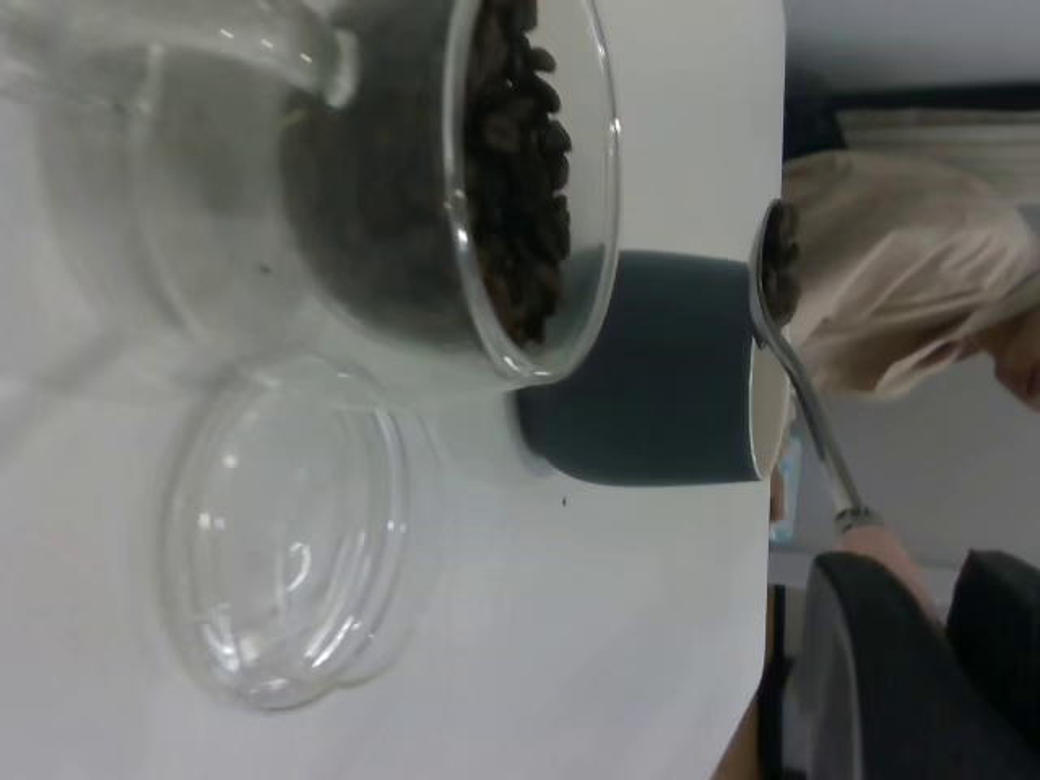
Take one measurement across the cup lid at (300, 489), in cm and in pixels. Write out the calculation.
Physical span ≈ 9.4 cm
Edge pixels: (300, 355), (300, 706)
Apparent span = 706 - 355 = 351 px
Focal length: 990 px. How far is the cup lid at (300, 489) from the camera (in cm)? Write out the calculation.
Distance = focal length · physical span / apparent span = 990 · 9.4 / 351 = 26.5 cm
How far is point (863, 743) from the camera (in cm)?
8.4
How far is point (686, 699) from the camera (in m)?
0.656
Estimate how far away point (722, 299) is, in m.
0.344
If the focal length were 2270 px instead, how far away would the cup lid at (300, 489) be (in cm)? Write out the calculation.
Distance = focal length · physical span / apparent span = 2270 · 9.4 / 351 = 60.8 cm
